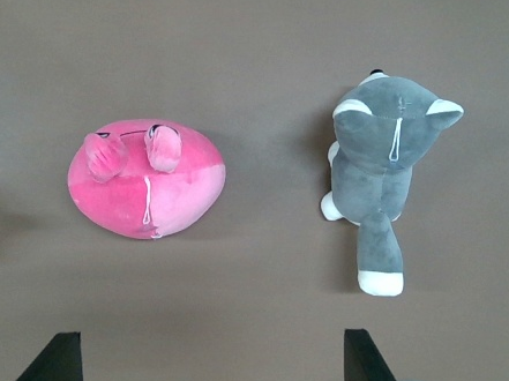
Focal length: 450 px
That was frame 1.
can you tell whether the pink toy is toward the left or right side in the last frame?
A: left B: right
A: left
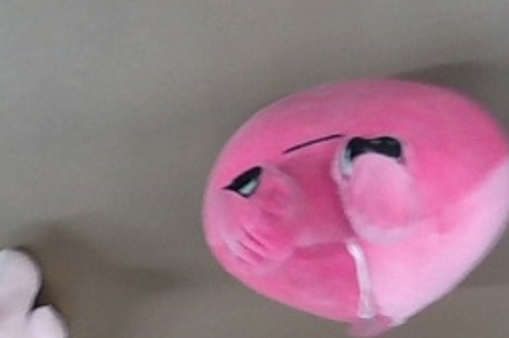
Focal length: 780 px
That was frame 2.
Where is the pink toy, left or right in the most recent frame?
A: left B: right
B: right
